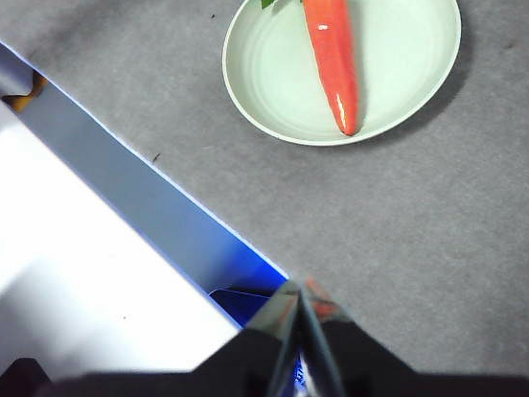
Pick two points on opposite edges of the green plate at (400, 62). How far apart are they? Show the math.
True size ≈ 19.3 cm
Opposite edges: (222, 66), (456, 55)
Apparent size = √((456 − 222)² + (66 − 55)²) = 234 px
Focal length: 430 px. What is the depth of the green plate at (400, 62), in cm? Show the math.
Distance from the camera = focal length × true size ÷ apparent size = 430 × 19.3 ÷ 234 = 35.5 cm
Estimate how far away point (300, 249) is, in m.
0.333
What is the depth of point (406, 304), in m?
0.301
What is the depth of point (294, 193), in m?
0.350
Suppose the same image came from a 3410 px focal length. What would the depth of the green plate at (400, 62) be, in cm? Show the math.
Distance from the camera = focal length × true size ÷ apparent size = 3410 × 19.3 ÷ 234 = 281.3 cm
